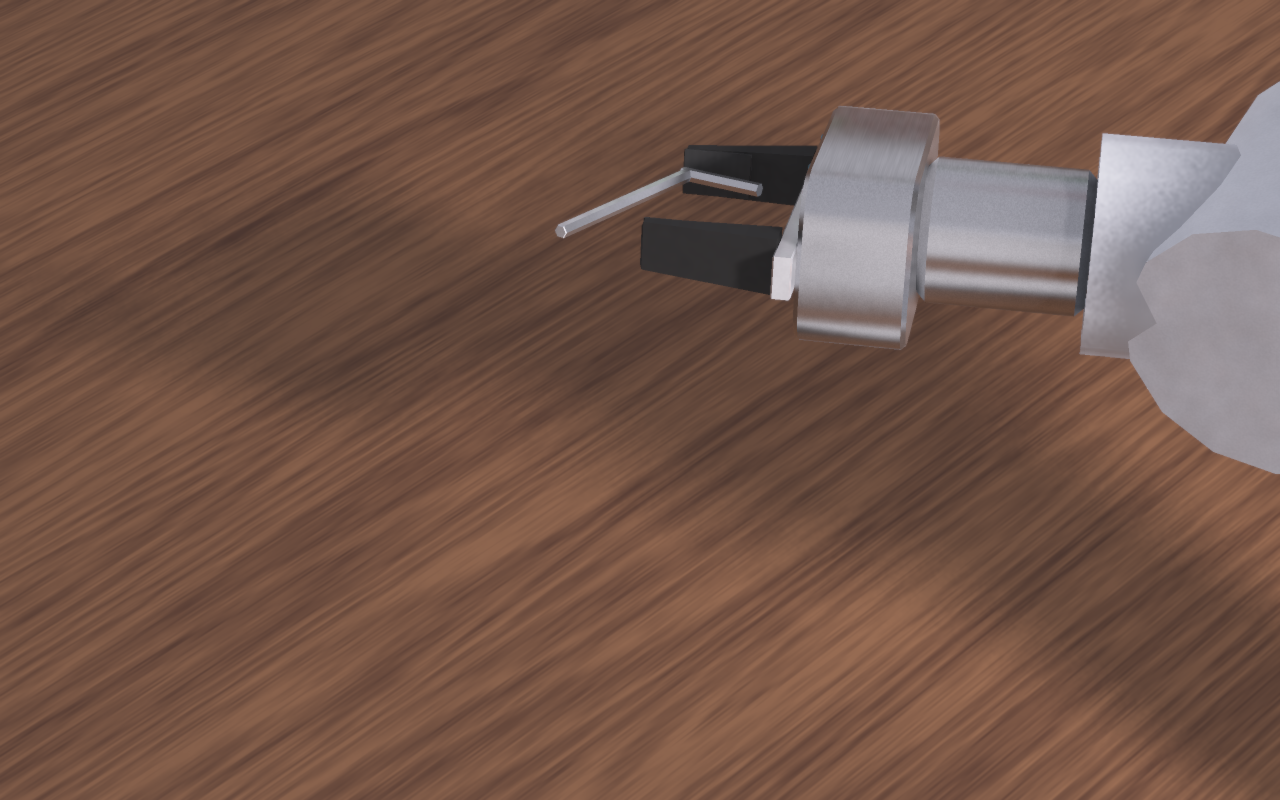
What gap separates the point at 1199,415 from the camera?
2.729ft

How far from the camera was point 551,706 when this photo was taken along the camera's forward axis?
3.286ft

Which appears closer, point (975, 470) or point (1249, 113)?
point (1249, 113)

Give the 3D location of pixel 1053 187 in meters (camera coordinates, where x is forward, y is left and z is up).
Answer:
(0.831, -0.127, 0.065)

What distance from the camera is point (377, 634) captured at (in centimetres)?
102.9

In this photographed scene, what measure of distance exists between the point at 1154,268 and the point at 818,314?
101 mm

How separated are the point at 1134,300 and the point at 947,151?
1.460 feet

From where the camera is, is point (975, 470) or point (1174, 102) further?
point (1174, 102)

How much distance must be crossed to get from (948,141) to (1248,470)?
0.806 feet

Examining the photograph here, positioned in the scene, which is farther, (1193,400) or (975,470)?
(975,470)

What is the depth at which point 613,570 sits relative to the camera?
1.053m

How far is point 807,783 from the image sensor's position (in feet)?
3.191

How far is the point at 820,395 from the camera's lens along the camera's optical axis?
1128 mm

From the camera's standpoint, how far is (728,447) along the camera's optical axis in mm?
1105

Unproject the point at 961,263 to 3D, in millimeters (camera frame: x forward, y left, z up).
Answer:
(832, -99, 42)

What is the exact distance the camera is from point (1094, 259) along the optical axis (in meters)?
0.814

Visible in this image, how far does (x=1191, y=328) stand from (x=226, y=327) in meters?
0.492
